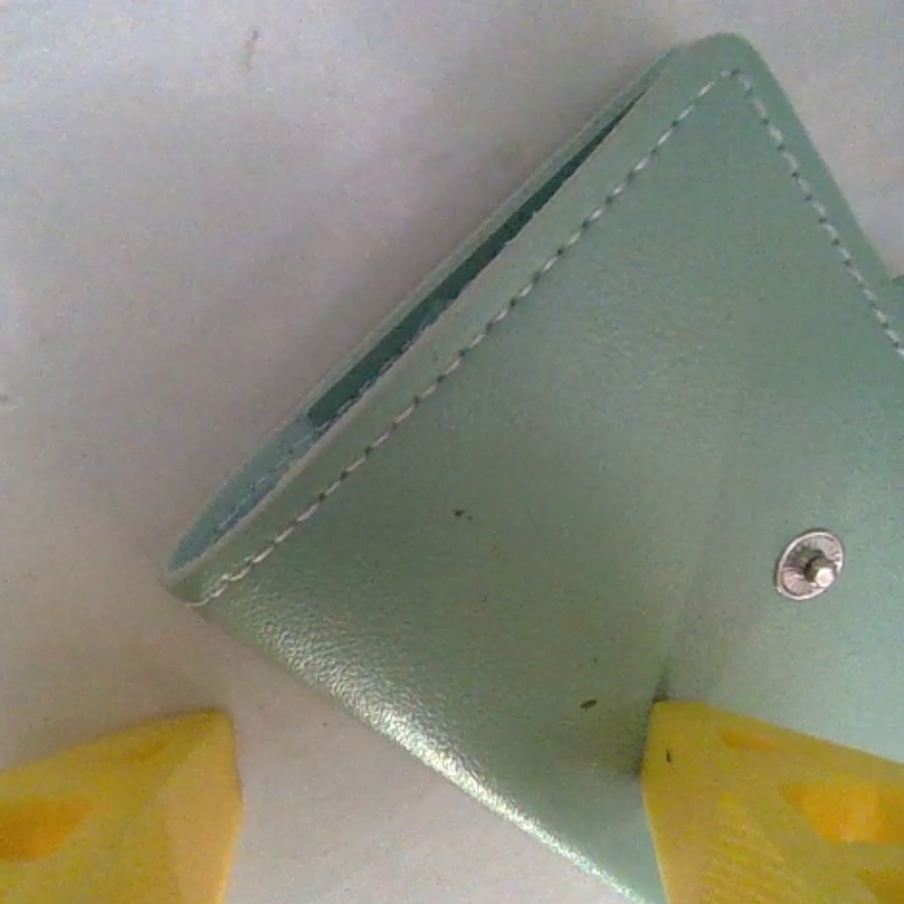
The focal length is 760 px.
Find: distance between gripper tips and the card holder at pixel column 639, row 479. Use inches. Close to 1.6 inches.
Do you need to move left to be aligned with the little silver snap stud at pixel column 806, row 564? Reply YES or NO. NO
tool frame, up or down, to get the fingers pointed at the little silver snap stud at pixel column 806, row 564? Move the gripper up.
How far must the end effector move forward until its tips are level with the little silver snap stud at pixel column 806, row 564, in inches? Roughly 0.3 inches.
